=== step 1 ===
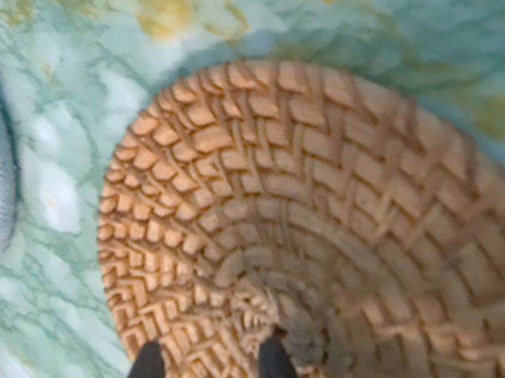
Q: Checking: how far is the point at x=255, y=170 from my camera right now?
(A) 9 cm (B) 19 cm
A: (A) 9 cm
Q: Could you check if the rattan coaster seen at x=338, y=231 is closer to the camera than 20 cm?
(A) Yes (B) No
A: (A) Yes
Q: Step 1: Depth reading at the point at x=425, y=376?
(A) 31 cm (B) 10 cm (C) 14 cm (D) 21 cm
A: (B) 10 cm
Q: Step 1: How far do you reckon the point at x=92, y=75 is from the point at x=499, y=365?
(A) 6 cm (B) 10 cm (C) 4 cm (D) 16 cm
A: (B) 10 cm
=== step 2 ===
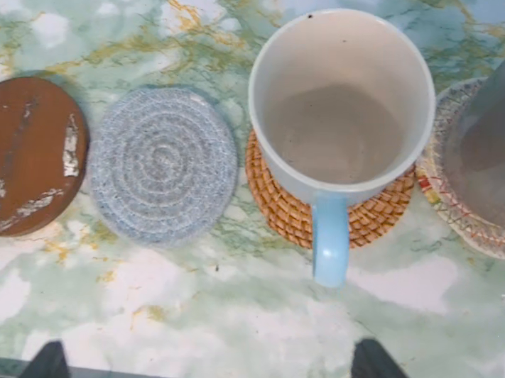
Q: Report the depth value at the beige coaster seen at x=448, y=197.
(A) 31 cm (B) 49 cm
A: (A) 31 cm
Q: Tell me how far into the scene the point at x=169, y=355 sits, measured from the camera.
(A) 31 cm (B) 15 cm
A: (A) 31 cm
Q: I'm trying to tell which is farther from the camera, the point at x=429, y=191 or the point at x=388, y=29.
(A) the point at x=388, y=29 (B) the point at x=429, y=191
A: (B) the point at x=429, y=191
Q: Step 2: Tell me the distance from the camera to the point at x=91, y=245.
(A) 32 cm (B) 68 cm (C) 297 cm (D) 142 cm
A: (A) 32 cm
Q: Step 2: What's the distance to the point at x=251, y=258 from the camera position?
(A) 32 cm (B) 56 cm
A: (A) 32 cm
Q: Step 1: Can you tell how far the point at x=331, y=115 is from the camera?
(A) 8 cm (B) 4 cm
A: (A) 8 cm
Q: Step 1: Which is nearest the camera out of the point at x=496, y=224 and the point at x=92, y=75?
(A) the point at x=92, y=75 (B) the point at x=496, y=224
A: (B) the point at x=496, y=224
